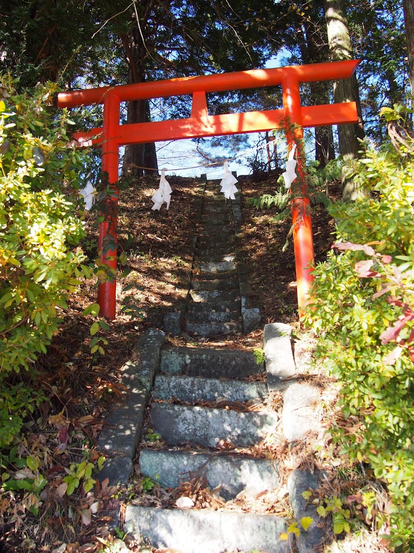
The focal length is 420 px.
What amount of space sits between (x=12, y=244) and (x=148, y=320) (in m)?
2.69

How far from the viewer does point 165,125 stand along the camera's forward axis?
4988mm

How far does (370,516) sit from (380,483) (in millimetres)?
212

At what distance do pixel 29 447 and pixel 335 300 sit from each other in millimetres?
2343

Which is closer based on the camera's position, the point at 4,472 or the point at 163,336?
the point at 4,472

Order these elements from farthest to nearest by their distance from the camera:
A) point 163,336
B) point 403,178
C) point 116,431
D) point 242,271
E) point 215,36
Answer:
point 215,36
point 242,271
point 163,336
point 116,431
point 403,178

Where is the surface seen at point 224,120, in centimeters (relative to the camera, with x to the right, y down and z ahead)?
(21, -184, 493)

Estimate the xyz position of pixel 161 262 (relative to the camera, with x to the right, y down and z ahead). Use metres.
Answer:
(-0.74, -0.23, 6.78)

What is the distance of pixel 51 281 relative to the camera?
89.4 inches

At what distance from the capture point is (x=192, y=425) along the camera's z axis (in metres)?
3.48

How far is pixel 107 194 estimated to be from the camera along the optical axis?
4.15m

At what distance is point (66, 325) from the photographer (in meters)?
4.01

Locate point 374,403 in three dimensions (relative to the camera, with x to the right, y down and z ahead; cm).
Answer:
(93, 71, 232)

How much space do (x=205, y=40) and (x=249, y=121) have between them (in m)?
4.48

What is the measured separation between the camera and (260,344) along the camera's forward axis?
4555 millimetres

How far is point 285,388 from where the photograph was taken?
3600 mm

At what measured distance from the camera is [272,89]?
9117 millimetres

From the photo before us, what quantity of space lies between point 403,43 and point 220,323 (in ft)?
21.8

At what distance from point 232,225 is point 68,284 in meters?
6.19

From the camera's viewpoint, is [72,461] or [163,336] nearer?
[72,461]

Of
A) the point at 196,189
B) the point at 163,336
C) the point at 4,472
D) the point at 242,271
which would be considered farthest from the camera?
the point at 196,189

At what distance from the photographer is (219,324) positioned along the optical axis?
17.5 ft

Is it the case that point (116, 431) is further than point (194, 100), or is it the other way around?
point (194, 100)
